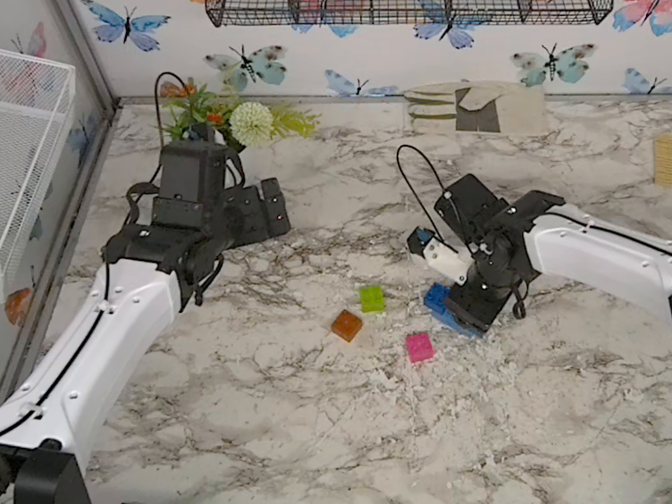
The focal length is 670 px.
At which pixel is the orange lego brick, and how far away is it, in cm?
(348, 326), 94.3 cm
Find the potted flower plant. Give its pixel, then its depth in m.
(239, 122), 0.976 m
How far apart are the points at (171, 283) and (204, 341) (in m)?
0.414
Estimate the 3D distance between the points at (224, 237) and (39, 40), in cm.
60.1
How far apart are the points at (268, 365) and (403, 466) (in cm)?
22.4
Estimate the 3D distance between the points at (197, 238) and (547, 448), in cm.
52.7
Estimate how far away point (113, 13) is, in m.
1.127
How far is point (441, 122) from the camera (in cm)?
119.7
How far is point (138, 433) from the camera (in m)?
0.861
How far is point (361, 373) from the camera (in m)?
0.910
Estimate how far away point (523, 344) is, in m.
0.940
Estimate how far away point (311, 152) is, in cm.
116.0
